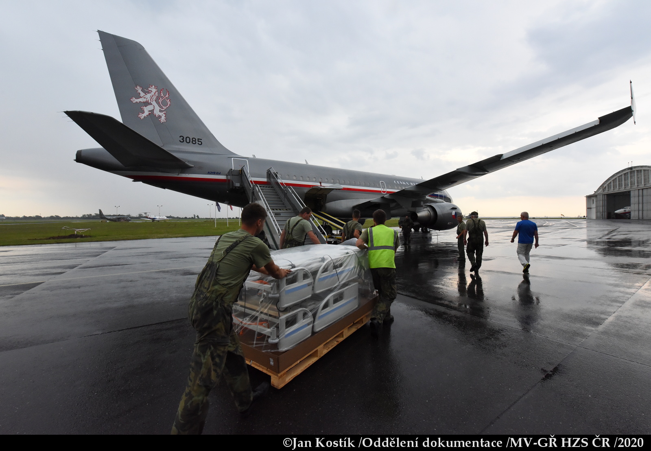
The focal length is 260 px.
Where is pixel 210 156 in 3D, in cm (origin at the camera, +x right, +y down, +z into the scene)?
(-489, -295, 1100)

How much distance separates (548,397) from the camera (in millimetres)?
2488

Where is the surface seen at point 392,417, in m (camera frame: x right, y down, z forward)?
(0.59, 1.70, 2.28)

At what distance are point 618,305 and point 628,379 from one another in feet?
10.6

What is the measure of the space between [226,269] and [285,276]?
554 mm

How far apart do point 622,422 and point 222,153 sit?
510 inches

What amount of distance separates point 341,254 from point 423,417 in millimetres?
2024

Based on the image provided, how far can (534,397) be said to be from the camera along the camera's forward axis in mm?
2471

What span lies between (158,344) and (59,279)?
712cm

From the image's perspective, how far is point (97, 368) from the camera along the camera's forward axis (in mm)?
3193

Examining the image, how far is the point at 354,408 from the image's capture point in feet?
7.84

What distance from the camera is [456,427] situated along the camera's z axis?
215 cm

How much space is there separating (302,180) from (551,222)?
57.4 metres

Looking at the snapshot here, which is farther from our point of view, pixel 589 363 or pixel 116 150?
pixel 116 150

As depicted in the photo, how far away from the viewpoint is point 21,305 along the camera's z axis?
5.55 m

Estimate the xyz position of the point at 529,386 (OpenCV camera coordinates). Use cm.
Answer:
(210, 166, 265)

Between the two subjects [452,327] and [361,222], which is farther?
[361,222]

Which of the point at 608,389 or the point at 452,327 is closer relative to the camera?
the point at 608,389

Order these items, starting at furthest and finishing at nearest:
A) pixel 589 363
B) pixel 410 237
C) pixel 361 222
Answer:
1. pixel 410 237
2. pixel 361 222
3. pixel 589 363

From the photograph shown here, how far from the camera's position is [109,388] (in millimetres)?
2785

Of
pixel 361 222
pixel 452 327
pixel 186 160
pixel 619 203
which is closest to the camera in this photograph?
pixel 452 327

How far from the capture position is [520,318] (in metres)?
4.45

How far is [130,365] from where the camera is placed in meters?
3.23
